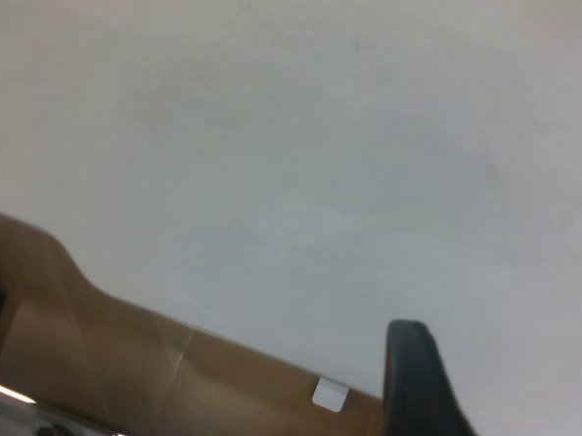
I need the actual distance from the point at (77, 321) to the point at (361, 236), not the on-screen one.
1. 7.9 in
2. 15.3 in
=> 1.
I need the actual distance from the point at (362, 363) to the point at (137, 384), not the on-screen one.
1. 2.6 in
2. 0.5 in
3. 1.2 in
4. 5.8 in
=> 4.
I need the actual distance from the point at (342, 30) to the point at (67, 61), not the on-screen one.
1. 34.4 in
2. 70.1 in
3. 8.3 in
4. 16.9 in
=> 3.
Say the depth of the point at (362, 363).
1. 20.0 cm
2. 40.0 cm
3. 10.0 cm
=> 2.
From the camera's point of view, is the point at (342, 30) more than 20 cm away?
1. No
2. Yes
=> 2.
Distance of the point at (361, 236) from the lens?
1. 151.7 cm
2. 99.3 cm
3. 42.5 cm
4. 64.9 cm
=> 3.
